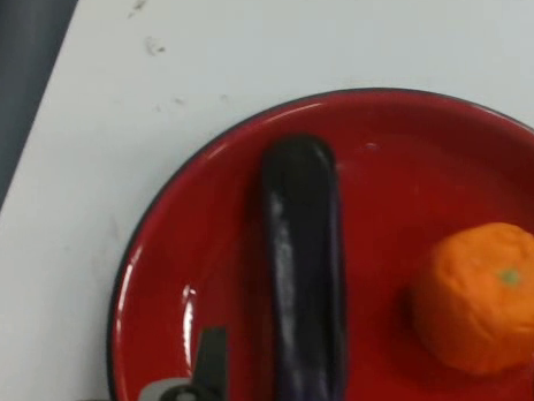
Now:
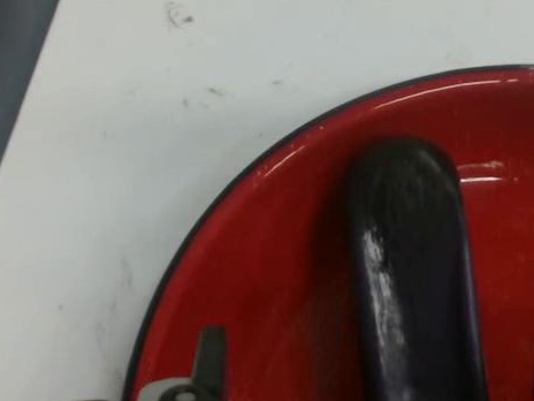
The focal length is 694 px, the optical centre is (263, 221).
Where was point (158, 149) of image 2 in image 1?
[136, 141]
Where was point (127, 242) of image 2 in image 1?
[113, 205]
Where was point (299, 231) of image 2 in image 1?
[232, 196]
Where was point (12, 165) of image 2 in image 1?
[31, 151]
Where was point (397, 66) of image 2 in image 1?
[307, 86]
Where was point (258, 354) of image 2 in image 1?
[202, 277]
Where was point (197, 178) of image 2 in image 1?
[164, 162]
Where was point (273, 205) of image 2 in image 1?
[213, 178]
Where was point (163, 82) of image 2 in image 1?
[142, 94]
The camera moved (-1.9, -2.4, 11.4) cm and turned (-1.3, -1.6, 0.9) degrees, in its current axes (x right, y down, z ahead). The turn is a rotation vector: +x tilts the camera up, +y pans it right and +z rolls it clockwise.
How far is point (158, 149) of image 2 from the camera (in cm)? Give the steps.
Match in image 1: (136, 141)
Lens distortion: small
Without the rotation = (136, 141) rotated by (1.3, 1.6, -0.9) degrees = (154, 127)
Disparity in y = 127 - 149 = -22 px
Pixels from centre = 127 - 221 = -94 px
Depth = (focal length * move down - pixels from centre * move ahead) / disparity = (694 * (-2.4) - (-94) * 11.4) / (-22) = (-1665.6 - (-1071.6)) / (-22) = -594 / (-22) = 27.0 cm
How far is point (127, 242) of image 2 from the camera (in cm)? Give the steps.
Match in image 1: (113, 205)
Lens distortion: small
Without the rotation = (113, 205) rotated by (1.3, 1.6, -0.9) degrees = (133, 192)
Disparity in y = 192 - 242 = -50 px
Pixels from centre = 192 - 221 = -29 px
Depth = (focal length * move down - pixels from centre * move ahead) / disparity = (694 * (-2.4) - (-29) * 11.4) / (-50) = (-1665.6 - (-330.6)) / (-50) = -1335 / (-50) = 26.7 cm
